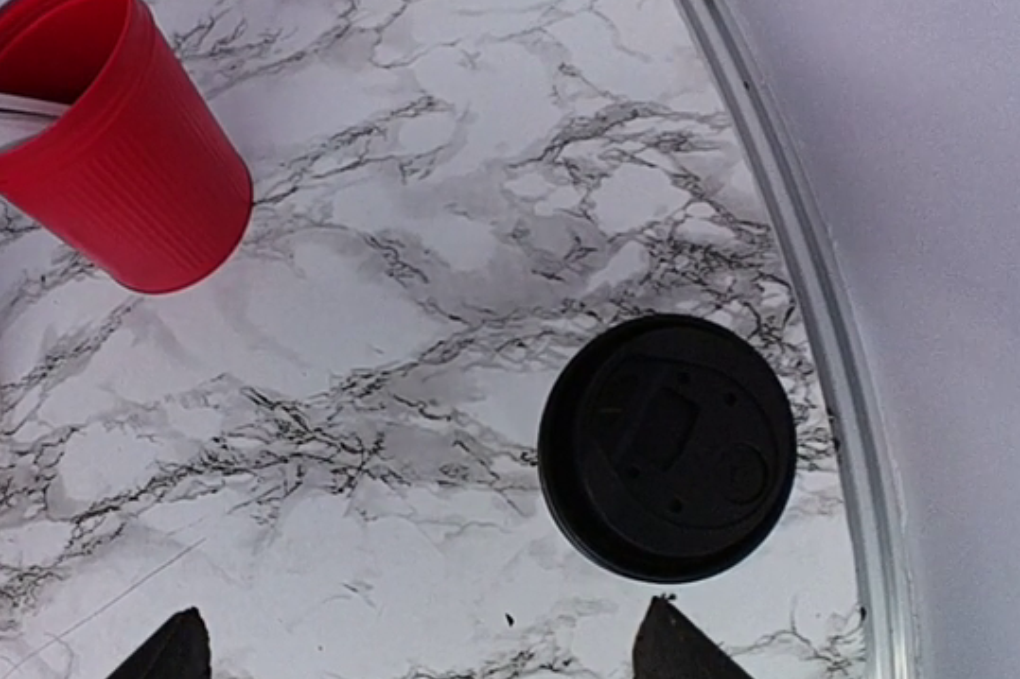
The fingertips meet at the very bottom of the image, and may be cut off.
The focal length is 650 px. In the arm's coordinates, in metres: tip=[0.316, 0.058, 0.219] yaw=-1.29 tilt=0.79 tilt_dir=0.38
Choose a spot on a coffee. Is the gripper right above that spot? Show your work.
Coffee: at (667, 447)
Where the gripper would land: (460, 574)
Error right in the image ≈ 0.067 m
Error up in the image ≈ 0.042 m
Image right, in the arm's axes = (cos(yaw), sin(yaw)) = (cos(-1.29), sin(-1.29)) = (0.277, -0.961)
Image up, in the arm's axes = (-sin(yaw), cos(yaw)) = (0.961, 0.277)
Move = error right × image right + error up × image up = 0.067 × (0.277, -0.961) + 0.042 × (0.961, 0.277) = (0.059, -0.053) m
Target = tip + move = (0.316, 0.058) + (0.059, -0.053) = (0.375, 0.005) m
Distance to move = √(0.059² + (-0.053)²) = 0.079 m
Lined up (within 0.02 m)? 0.079 ≥ 0.02, so no
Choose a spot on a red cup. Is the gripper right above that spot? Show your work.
Red cup: at (110, 135)
Where the gripper would land: (460, 574)
Error right in the image ≈ -0.130 m
Error up in the image ≈ 0.164 m
Image right, in the arm's axes = (cos(yaw), sin(yaw)) = (cos(-1.29), sin(-1.29)) = (0.277, -0.961)
Image up, in the arm's axes = (-sin(yaw), cos(yaw)) = (0.961, 0.277)
Move = error right × image right + error up × image up = -0.130 × (0.277, -0.961) + 0.164 × (0.961, 0.277) = (0.122, 0.170) m
Target = tip + move = (0.316, 0.058) + (0.122, 0.170) = (0.438, 0.228) m
Distance to move = √(0.122² + 0.170²) = 0.209 m
Lined up (within 0.02 m)? 0.209 ≥ 0.02, so no
